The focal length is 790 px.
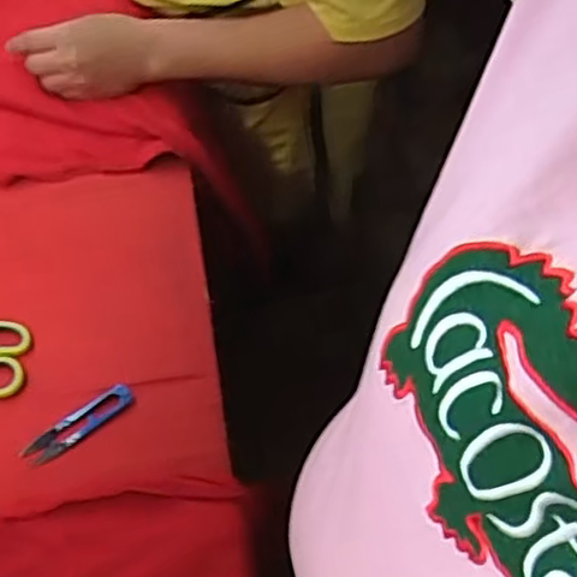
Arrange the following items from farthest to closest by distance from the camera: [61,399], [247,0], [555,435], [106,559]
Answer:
[247,0]
[61,399]
[106,559]
[555,435]

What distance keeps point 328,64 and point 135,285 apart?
0.857 ft

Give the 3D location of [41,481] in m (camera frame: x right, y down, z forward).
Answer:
(-0.207, 0.161, 0.638)

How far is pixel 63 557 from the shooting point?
0.595 meters

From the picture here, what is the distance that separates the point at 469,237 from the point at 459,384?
0.051 meters

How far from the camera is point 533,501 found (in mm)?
254

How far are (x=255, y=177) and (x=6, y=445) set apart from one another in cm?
48.2

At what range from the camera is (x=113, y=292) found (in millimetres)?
724

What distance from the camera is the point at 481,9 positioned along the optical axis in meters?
1.703

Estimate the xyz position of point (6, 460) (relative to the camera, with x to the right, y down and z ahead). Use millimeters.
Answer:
(-241, 147, 652)

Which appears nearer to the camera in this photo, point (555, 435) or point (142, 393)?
point (555, 435)

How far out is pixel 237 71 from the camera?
767mm

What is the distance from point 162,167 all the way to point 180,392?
0.234m

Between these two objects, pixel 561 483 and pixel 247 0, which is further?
pixel 247 0

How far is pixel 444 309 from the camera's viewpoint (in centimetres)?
29.2

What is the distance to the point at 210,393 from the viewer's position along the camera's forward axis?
684 mm

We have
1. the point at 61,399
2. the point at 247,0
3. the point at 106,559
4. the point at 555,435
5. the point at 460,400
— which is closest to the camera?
the point at 555,435

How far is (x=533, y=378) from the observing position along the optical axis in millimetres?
247

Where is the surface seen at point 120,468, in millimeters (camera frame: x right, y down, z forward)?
(-139, 149, 634)

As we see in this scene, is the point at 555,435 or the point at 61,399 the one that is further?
the point at 61,399

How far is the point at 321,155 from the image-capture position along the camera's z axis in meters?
1.019

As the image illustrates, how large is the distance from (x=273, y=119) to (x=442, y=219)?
2.134 ft

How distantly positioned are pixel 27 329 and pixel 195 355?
153mm
